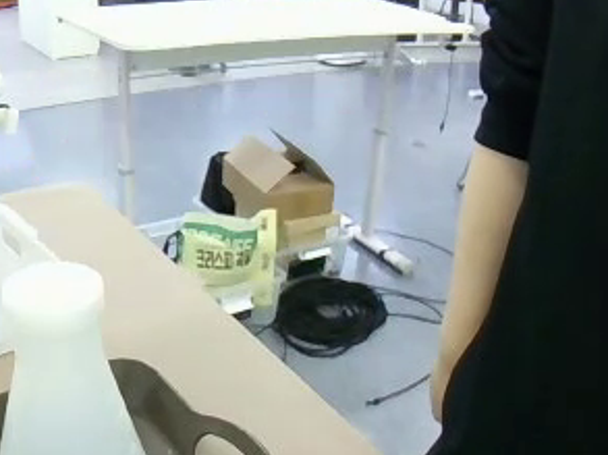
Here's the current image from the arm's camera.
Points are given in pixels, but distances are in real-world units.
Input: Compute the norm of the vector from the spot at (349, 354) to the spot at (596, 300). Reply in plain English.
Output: The actual distance between the spot at (349, 354) and the spot at (596, 300) is close to 1.69 m.
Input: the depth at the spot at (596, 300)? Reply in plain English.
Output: Judging by eye, the spot at (596, 300) is 0.44 m from the camera.
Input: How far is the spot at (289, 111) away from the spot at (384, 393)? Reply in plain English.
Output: The direct distance between the spot at (289, 111) and the spot at (384, 393) works out to 2.56 m.
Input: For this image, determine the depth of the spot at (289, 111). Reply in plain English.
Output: The distance from the camera to the spot at (289, 111) is 4.25 m.
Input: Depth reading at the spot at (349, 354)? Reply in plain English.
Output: From where the picture was taken, the spot at (349, 354) is about 2.10 m away.
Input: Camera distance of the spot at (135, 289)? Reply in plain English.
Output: The spot at (135, 289) appears at a camera distance of 0.69 m.
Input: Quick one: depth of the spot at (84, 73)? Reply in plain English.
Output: Judging by eye, the spot at (84, 73) is 4.95 m from the camera.
